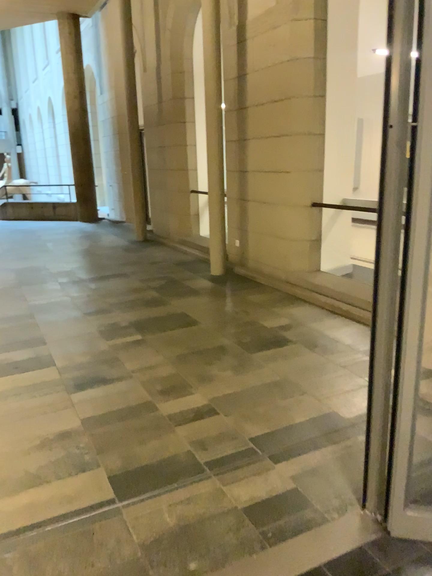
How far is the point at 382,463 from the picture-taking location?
78.3 inches

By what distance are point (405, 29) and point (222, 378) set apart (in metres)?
2.39

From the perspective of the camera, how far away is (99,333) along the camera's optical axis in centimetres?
423

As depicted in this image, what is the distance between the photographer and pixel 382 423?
6.27 feet

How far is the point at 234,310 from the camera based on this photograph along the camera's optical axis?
4.66 meters

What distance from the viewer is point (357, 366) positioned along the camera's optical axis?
3.47m

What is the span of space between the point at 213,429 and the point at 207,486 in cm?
48

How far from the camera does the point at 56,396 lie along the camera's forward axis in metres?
3.15

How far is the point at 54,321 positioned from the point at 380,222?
3605 mm

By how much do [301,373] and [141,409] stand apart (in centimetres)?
114

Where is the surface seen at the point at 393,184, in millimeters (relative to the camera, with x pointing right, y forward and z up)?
(614, 1655, 334)

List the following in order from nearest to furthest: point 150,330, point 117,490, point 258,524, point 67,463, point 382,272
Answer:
point 382,272 → point 258,524 → point 117,490 → point 67,463 → point 150,330

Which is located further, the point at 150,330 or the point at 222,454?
the point at 150,330

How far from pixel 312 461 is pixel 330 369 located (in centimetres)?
112

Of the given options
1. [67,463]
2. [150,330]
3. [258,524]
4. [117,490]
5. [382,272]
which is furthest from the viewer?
[150,330]

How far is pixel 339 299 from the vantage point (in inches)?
186

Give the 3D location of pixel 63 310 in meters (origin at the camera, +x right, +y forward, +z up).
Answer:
(-1.53, 4.85, -0.29)

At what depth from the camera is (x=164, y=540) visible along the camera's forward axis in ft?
6.28

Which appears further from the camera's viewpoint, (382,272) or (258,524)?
(258,524)

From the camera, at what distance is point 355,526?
1961mm

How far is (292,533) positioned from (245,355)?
5.93 feet

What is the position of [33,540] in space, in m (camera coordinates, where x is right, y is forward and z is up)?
(-0.73, 1.95, -1.05)
